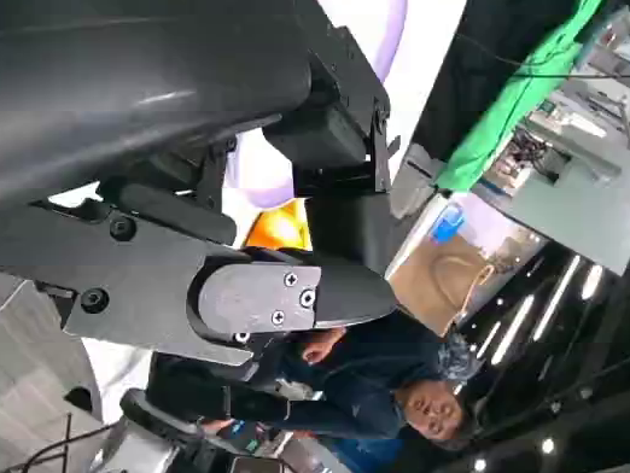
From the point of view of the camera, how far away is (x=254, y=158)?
349 mm

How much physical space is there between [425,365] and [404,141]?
98.9 cm

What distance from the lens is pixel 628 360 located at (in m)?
3.60

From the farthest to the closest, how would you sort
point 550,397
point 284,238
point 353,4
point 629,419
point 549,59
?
point 550,397 → point 629,419 → point 549,59 → point 284,238 → point 353,4

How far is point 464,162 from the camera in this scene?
1.00 m

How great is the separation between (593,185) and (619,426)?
2814mm

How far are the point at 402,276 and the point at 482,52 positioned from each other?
789 mm

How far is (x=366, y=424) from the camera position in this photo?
1.58 meters

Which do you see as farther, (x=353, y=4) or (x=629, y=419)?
(x=629, y=419)

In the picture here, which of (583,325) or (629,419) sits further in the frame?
(583,325)

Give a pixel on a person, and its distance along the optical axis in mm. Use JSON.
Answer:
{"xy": [385, 390], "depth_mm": 1572}

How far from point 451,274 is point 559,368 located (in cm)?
353.6

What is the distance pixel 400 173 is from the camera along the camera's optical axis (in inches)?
45.17

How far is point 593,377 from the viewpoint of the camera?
3.81 m

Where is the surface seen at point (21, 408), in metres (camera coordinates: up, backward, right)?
(-0.569, -1.566, -0.968)

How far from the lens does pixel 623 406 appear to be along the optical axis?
133.15 inches

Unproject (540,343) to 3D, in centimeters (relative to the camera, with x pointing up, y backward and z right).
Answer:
(-108.3, -477.0, 227.0)

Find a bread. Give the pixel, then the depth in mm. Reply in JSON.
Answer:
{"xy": [278, 228], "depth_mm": 443}

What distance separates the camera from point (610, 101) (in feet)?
17.85
